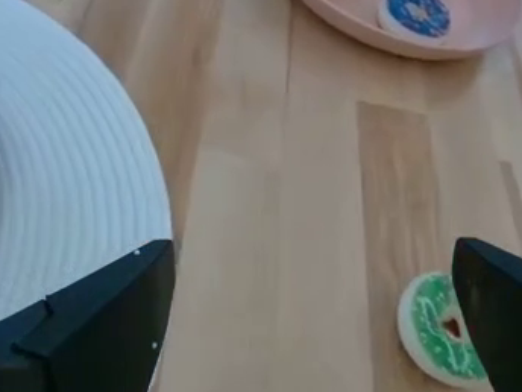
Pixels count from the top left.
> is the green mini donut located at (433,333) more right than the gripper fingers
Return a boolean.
True
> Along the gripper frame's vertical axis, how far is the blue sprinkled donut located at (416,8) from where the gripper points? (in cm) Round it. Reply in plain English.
For the arm to point straight at the blue sprinkled donut located at (416,8), its up/down shift in gripper coordinates is 5 cm up.
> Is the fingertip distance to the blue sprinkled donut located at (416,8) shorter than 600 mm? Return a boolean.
True
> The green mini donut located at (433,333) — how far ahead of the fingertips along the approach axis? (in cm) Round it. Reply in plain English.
The approach-axis offset between the TCP and the green mini donut located at (433,333) is 7 cm.
